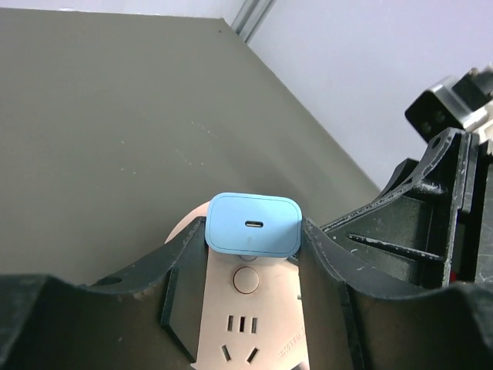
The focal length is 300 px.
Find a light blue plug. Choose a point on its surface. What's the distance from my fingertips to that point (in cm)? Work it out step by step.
Where the fingertips would meet: pixel (252, 224), depth ≈ 14.9 cm
Light blue plug: pixel (245, 223), depth ≈ 13.1 cm
Forward = object depth - fingertip depth = 13.1 - 14.9 = -1.8 cm
Right of the fingertips ≈ -0.3 cm
Down from the fingertips ≈ -0.2 cm
Distance = √(forward² + right² + down²) = √((-1.8)² + (-0.3)² + (-0.2)²) = 1.8 cm
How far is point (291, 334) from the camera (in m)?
0.154
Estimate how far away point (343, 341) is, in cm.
7.0
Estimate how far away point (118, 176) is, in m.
0.210
